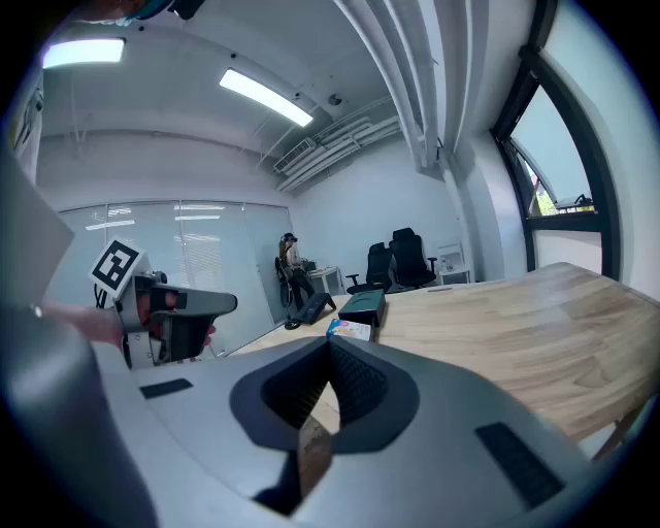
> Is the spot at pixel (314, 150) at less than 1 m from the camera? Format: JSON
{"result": false}
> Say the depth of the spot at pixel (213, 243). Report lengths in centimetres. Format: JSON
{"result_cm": 219.2}
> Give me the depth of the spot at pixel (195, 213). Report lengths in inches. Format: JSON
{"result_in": 78.1}
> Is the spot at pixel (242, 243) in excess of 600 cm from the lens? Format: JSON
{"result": false}
